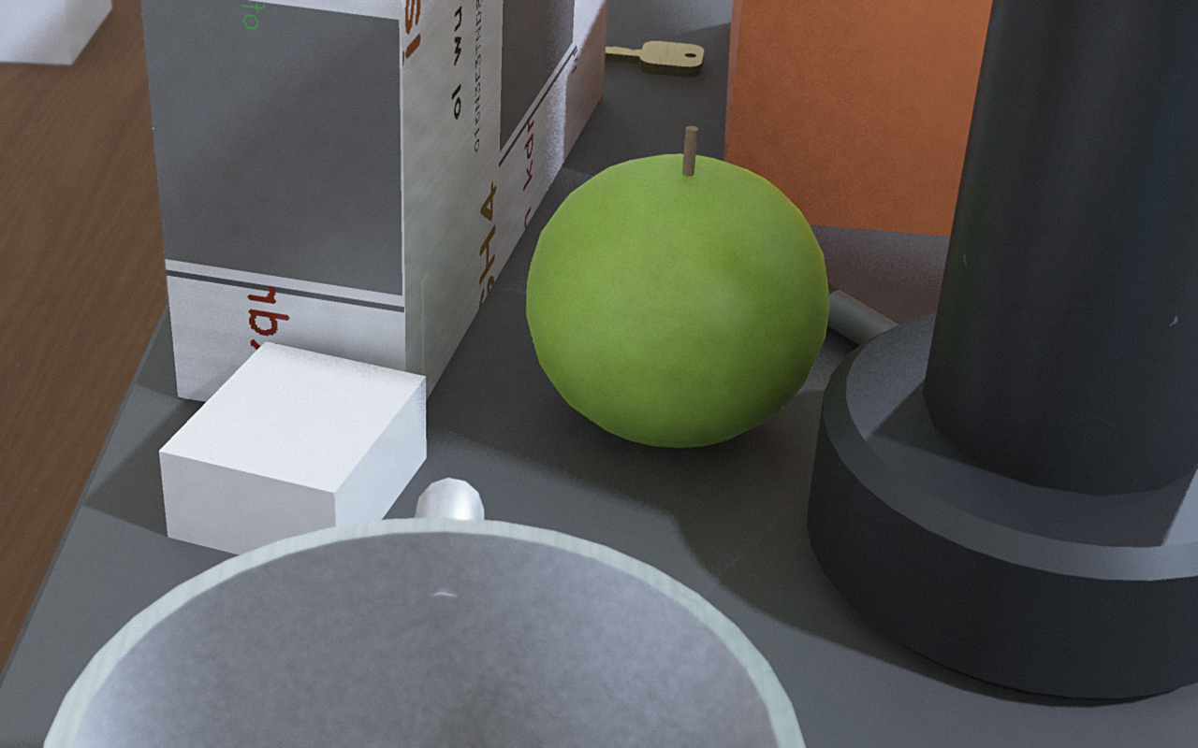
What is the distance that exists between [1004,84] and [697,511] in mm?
114

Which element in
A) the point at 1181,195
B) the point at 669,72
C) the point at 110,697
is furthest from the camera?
the point at 669,72

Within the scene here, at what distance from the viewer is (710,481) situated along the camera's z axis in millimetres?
365

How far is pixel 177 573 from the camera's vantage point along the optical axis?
330mm

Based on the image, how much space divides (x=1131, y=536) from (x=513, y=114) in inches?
7.63

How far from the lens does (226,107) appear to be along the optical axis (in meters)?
0.340

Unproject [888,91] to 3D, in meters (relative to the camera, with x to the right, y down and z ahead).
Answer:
(0.076, -0.074, 0.449)

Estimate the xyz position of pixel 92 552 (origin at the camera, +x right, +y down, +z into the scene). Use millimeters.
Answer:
(-99, 35, 334)

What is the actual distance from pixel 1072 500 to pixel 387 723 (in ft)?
0.441

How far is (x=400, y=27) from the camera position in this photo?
0.323 meters

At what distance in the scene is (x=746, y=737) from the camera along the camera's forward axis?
205mm

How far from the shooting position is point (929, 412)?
327 millimetres

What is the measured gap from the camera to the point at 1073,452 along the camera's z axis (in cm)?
30.3

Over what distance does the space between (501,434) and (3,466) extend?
1209 mm

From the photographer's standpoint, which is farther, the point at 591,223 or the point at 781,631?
the point at 591,223

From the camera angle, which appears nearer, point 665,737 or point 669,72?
point 665,737

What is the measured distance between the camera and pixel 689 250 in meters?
0.339
